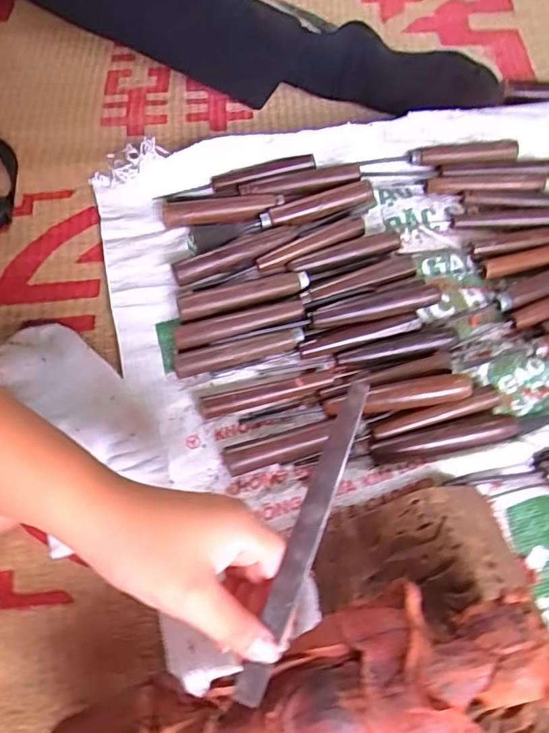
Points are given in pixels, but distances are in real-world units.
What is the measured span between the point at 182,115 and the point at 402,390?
15.70 inches

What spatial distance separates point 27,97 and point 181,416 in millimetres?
451

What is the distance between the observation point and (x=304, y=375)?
416 mm

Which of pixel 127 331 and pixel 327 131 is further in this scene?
pixel 327 131

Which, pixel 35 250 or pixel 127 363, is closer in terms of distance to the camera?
pixel 127 363

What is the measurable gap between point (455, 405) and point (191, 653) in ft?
0.835

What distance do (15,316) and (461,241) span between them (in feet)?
1.354

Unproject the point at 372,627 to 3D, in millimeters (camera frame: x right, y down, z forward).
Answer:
(50, 132, 260)

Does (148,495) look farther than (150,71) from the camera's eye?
No

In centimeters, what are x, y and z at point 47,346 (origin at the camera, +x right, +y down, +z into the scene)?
(-18.1, -1.6, 41.0)

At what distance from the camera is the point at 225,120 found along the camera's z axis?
574mm

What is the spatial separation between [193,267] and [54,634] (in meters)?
0.299

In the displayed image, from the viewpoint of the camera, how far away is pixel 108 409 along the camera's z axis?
0.369 meters

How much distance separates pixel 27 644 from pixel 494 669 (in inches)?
11.17

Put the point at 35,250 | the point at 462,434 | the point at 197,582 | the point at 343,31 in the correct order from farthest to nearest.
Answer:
the point at 343,31 → the point at 35,250 → the point at 462,434 → the point at 197,582

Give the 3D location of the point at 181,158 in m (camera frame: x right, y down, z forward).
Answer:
(-0.092, -0.206, 0.509)

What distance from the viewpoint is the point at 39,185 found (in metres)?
0.516

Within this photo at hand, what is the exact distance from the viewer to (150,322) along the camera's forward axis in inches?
17.67

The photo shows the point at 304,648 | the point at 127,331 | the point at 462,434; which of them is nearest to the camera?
the point at 304,648

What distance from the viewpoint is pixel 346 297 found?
17.36 inches

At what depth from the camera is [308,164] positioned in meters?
0.518

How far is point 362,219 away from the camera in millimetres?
484

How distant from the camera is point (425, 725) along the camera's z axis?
0.236 meters
